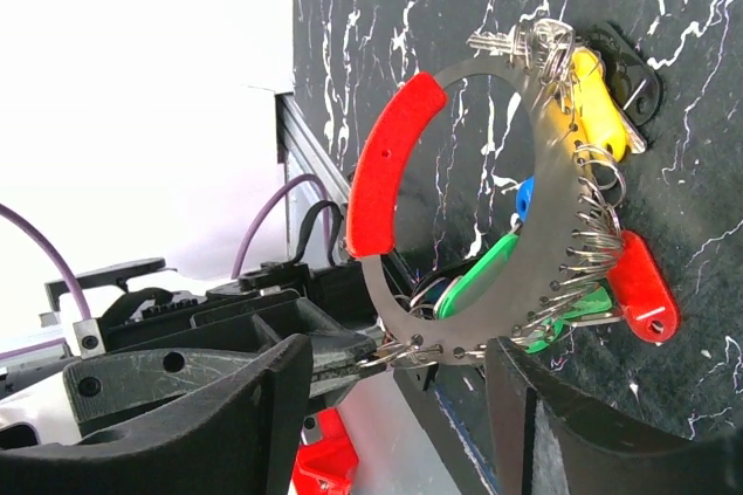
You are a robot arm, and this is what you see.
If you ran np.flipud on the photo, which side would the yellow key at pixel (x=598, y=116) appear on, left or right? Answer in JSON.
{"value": "right"}

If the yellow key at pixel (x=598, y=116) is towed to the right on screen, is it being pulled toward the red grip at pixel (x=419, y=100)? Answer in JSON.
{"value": "no"}

